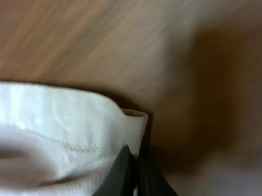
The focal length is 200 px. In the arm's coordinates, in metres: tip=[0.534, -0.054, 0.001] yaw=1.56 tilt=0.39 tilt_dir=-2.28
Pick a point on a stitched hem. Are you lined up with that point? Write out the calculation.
Stitched hem: pixel (31, 128)
Spot straight below the gripper: (139, 149)
Error right in the picture ≈ -0.071 m
Error up in the picture ≈ 0.001 m
Picture right, in the arm's axes = (cos(yaw), sin(yaw)) = (cos(1.56), sin(1.56)) = (0.011, 1.000)
Picture up, in the arm's axes = (-sin(yaw), cos(yaw)) = (-1.000, 0.011)
Move = error right × picture right + error up × picture up = -0.071 × (0.011, 1.000) + 0.001 × (-1.000, 0.011) = (-0.002, -0.071) m
Goal = tip + move = (0.534, -0.054) + (-0.002, -0.071) = (0.532, -0.125) m
Distance to move = √((-0.002)² + (-0.071)²) = 0.071 m
Lined up (within 0.02 m)? 0.071 ≥ 0.02, so no
